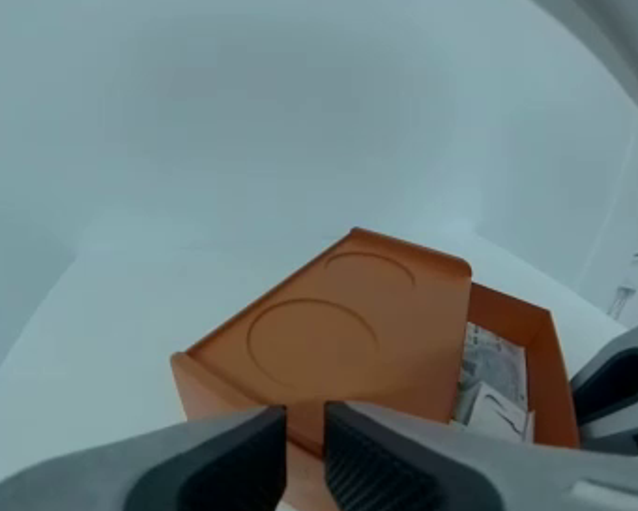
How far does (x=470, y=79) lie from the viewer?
45.8cm

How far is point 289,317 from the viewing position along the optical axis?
0.620 feet

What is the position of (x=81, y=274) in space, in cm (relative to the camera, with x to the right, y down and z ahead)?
(-35.3, 2.3, 34.3)

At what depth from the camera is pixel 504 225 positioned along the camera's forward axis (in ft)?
1.931

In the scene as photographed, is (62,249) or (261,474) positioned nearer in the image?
(261,474)

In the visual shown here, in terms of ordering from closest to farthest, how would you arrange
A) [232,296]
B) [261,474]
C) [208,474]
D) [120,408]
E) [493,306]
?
1. [208,474]
2. [261,474]
3. [120,408]
4. [493,306]
5. [232,296]

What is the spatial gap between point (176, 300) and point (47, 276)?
0.915 ft

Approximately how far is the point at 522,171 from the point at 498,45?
10.82 inches

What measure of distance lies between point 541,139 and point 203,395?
829 millimetres

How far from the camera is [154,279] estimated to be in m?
0.353

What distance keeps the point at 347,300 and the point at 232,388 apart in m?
0.109

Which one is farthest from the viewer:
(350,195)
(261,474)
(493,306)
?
(350,195)

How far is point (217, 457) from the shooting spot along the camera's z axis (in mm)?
62

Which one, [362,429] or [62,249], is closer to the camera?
[362,429]

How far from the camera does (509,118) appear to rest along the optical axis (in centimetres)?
52.5

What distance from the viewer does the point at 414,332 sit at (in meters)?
0.193

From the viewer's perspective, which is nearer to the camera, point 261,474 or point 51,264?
point 261,474

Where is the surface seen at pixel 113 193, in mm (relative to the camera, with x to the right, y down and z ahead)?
(-301, -95, 357)

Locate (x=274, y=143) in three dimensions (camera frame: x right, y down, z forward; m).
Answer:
(-0.066, -0.170, 0.409)

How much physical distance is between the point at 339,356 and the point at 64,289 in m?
0.395

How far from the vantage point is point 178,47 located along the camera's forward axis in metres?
0.307

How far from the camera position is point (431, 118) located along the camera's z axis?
0.471m

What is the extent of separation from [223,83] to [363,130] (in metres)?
0.227
